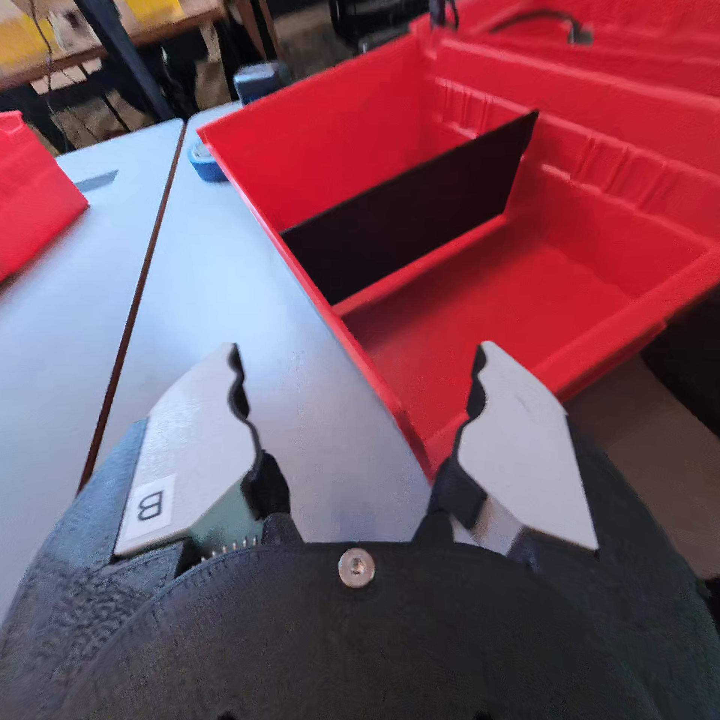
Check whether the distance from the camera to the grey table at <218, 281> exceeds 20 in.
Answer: no
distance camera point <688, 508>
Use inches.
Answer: around 5.8 in
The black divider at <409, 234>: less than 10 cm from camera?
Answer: no
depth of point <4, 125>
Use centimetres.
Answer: around 35.6 cm
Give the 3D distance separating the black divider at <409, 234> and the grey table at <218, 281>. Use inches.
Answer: around 7.5 in
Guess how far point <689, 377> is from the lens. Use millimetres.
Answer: around 168 mm
